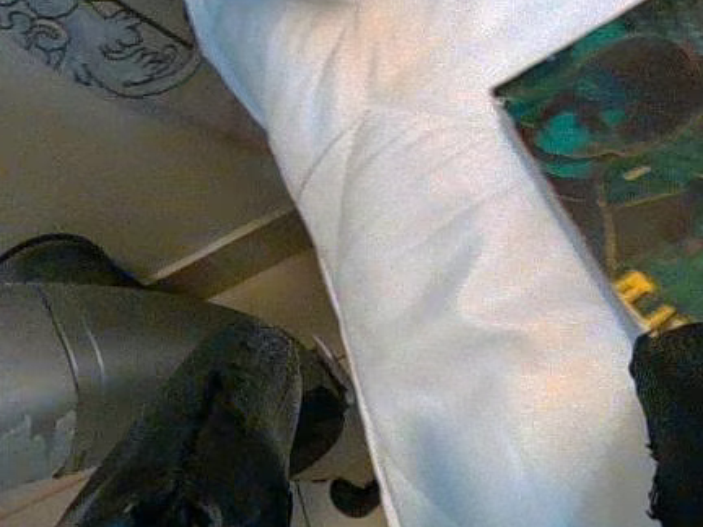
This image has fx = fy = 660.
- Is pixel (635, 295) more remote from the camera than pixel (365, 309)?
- nope
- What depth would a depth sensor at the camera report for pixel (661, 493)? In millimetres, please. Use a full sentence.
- The depth at pixel (661, 493) is 89 millimeters.
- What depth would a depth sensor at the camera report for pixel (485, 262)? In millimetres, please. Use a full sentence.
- From the viewpoint of this photo, pixel (485, 262) is 184 millimeters away.
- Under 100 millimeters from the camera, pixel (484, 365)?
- nope
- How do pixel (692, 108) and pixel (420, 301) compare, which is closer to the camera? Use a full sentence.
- In the comparison between pixel (692, 108) and pixel (420, 301), the closer to the camera is pixel (692, 108).
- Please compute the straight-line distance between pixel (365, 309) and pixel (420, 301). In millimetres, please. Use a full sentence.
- In the real scene, pixel (365, 309) and pixel (420, 301) are separated by 27 millimeters, point to point.
